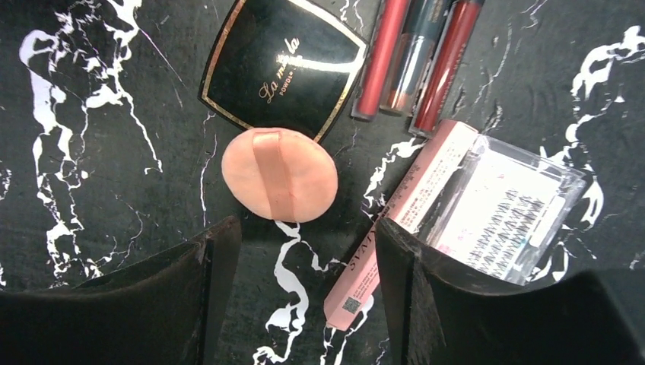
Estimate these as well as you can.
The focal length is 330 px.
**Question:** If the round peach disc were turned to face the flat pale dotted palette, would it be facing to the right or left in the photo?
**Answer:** right

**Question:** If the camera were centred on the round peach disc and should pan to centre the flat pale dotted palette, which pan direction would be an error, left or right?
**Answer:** left

